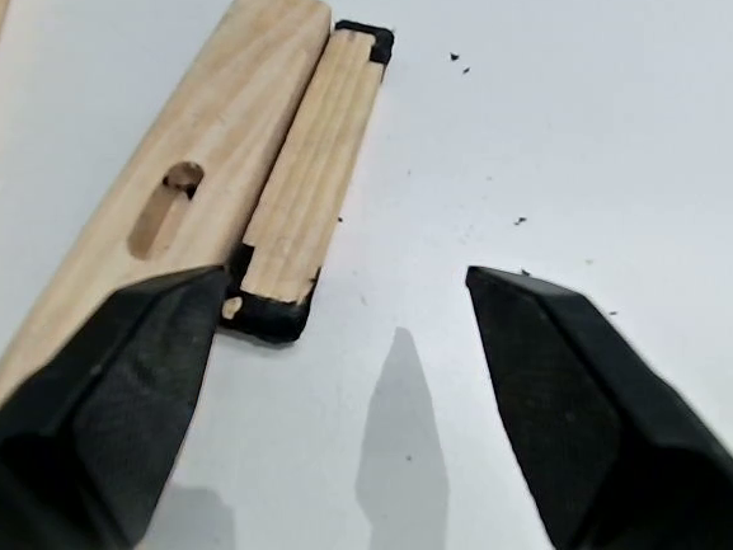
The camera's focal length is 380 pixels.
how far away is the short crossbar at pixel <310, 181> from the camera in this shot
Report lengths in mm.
around 124mm
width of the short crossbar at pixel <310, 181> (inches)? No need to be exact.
around 1in
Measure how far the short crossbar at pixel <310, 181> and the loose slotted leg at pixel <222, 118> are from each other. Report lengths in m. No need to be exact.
around 0.03m
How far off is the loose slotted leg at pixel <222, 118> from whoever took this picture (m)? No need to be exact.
around 0.12m
